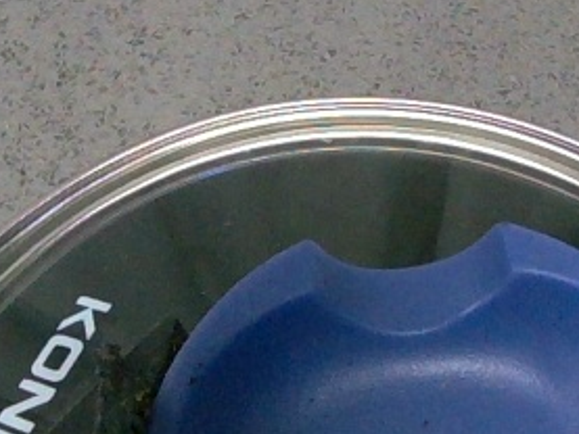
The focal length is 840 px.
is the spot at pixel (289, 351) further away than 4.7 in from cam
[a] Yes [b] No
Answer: b
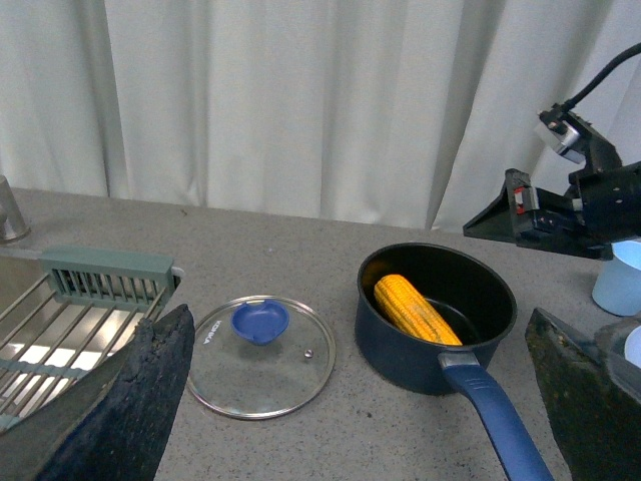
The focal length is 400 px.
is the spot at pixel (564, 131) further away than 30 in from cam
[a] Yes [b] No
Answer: b
